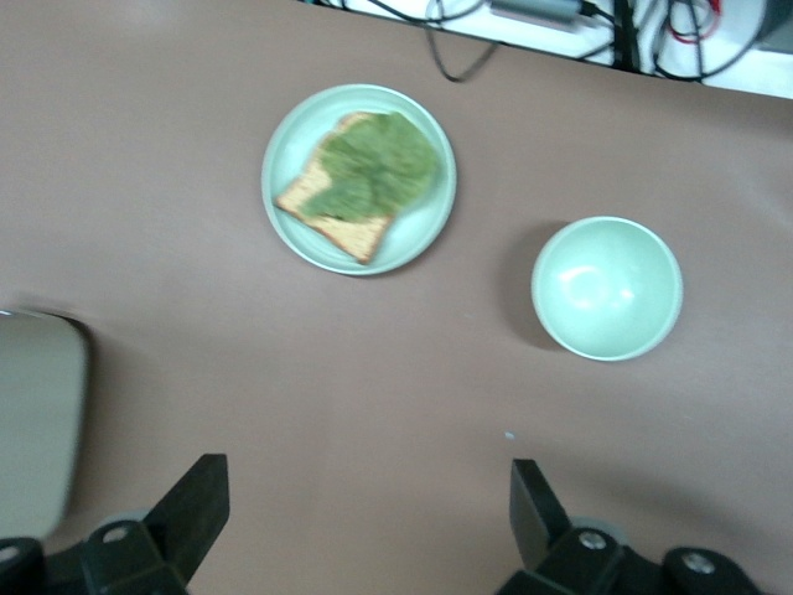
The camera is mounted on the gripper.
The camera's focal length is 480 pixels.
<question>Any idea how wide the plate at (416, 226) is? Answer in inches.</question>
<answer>Probably around 8.0 inches.</answer>
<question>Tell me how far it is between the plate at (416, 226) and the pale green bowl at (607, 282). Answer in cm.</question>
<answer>I get 20.6 centimetres.</answer>
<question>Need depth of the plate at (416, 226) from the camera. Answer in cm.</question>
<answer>The camera is 51.2 centimetres from the plate at (416, 226).</answer>
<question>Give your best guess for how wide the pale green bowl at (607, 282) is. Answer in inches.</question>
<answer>Around 5.4 inches, I'd say.</answer>
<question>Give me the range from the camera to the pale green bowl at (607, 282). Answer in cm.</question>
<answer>I'd say 49.4 centimetres.</answer>
